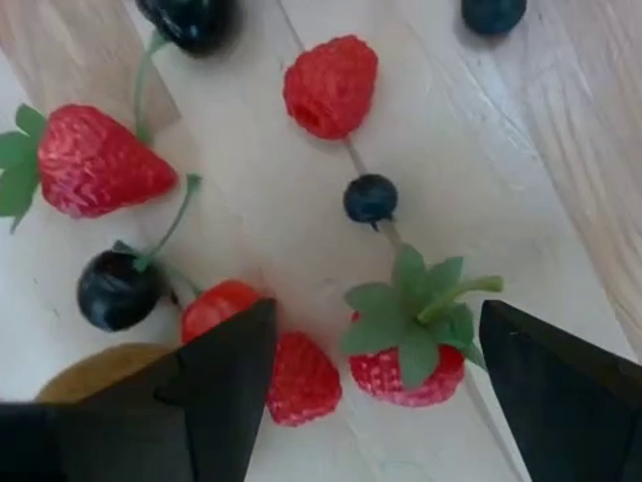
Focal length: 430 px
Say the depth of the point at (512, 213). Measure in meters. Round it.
0.12 m.

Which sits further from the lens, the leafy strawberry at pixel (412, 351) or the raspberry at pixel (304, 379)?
The raspberry.

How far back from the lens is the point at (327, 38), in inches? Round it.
5 in.

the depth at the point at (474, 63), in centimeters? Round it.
11 cm.

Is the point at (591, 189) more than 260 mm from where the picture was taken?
Nope.

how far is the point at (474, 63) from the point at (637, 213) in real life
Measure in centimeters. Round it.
6 cm.

